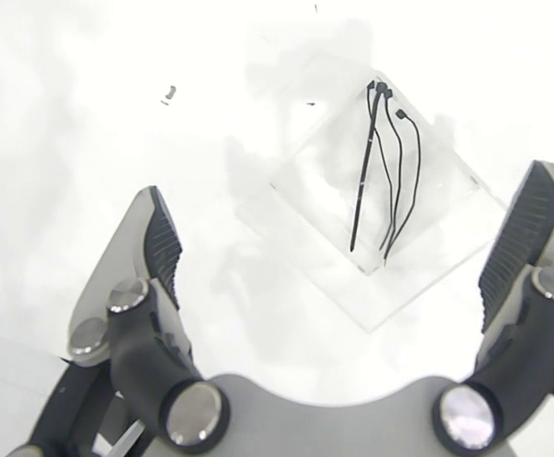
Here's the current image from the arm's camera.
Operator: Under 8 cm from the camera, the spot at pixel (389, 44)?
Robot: No.
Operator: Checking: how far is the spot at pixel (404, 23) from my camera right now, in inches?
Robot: The spot at pixel (404, 23) sits about 6 in away.
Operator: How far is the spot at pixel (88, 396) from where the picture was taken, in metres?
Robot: The camera is 0.09 m from the spot at pixel (88, 396).
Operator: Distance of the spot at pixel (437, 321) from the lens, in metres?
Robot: 0.23 m.
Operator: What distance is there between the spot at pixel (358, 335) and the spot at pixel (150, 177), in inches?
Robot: Straight line: 6 in.
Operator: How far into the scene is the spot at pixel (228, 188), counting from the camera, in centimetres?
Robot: That's 22 cm.
